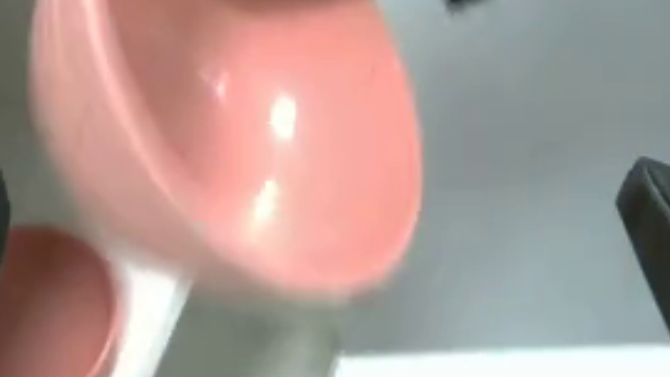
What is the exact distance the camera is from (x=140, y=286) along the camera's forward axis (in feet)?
1.518

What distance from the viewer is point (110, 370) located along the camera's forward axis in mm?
421

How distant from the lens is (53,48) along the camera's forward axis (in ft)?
0.736

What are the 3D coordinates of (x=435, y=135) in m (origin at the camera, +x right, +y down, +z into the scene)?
(0.065, -0.034, 0.550)

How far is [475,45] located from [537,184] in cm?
11.6

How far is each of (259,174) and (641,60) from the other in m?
0.289

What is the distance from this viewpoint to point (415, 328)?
680mm

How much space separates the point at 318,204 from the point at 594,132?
0.961 feet

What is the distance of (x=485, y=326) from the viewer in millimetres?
668

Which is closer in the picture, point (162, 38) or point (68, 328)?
point (162, 38)

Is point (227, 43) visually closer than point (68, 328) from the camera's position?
Yes

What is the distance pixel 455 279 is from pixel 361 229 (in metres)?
0.363

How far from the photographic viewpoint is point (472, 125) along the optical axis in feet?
1.775

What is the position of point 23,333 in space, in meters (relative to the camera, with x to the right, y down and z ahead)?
(-0.170, 0.079, 0.427)

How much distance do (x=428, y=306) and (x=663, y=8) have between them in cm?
28.7

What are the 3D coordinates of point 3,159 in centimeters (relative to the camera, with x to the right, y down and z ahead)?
(-25.0, -2.1, 59.7)

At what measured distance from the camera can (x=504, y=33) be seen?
497 mm

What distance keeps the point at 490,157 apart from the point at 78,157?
37.3 centimetres

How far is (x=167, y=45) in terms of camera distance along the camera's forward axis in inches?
11.71

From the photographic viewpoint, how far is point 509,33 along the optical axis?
49.7cm
